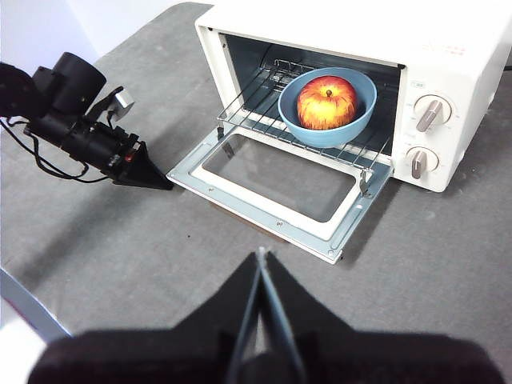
the plain blue bowl_width = 4.4 inches
the apple_width = 2.8 inches
deeper object, the cream oven vs the apple = the apple
Euclidean distance the apple at (x=328, y=99) to the cream oven at (x=434, y=59) = 4.8 inches
